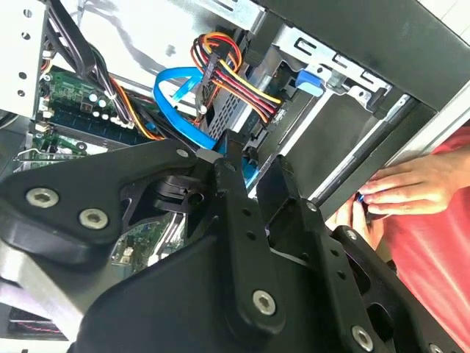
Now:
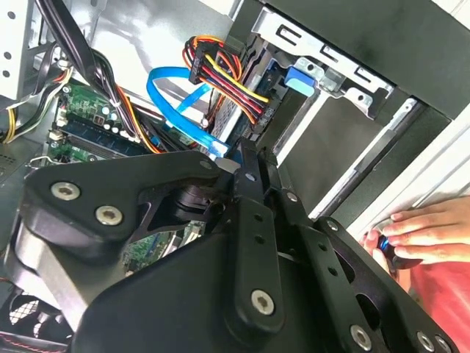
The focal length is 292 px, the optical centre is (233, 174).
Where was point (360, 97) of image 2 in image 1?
[361, 93]
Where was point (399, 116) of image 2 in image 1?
[393, 109]
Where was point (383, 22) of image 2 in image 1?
[390, 34]
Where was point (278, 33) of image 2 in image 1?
[296, 45]
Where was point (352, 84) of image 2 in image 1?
[356, 84]
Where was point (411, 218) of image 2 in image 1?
[384, 177]
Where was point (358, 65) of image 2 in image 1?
[363, 69]
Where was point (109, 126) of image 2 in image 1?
[98, 114]
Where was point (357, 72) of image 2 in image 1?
[362, 75]
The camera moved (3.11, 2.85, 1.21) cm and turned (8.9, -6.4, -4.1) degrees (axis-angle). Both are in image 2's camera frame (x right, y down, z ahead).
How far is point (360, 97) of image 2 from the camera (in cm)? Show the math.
In image 1: (361, 93)
Lens distortion: small
Corrected for the turn = (361, 93) rotated by (-8.9, 6.4, 4.1) degrees = (402, 148)
Disparity in y = 148 - 97 = 51 px
Pixels from centre = 148 - 174 = -26 px
Depth = (focal length × move down - pixels from centre × move ahead) / disparity = (292 × 2.85 - (-26) × 1.21) / 51 = (832.2 - (-31.46)) / 51 = 863.66 / 51 = 16.9 cm
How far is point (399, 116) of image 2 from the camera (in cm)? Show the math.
In image 1: (393, 109)
Lens distortion: small
Corrected for the turn = (393, 109) rotated by (-8.9, 6.4, 4.1) degrees = (437, 166)
Disparity in y = 166 - 116 = 50 px
Pixels from centre = 166 - 174 = -8 px
Depth = (focal length × move down - pixels from centre × move ahead) / disparity = (292 × 2.85 - (-8) × 1.21) / 50 = (832.2 - (-9.68)) / 50 = 841.88 / 50 = 16.8 cm
